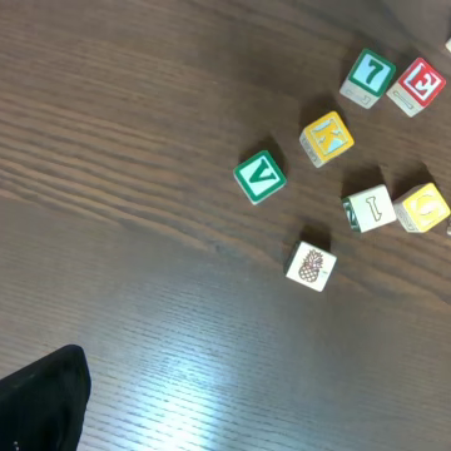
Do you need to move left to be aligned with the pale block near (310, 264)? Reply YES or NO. NO
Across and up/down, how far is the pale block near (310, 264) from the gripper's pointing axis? right by 2.2cm; down by 9.1cm
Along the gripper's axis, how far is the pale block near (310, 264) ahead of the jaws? 19.5cm
